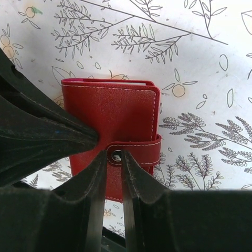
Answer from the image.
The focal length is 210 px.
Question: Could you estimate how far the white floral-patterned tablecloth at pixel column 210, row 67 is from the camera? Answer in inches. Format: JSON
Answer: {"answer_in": 5.6}

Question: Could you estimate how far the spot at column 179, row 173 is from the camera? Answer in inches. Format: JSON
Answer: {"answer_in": 7.0}

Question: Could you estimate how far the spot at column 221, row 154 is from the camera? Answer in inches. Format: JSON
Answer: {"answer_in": 6.3}

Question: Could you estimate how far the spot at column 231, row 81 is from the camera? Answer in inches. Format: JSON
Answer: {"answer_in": 5.6}

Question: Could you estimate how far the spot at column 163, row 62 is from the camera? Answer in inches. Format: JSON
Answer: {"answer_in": 5.8}

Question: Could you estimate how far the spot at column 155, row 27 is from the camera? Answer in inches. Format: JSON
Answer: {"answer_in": 5.6}

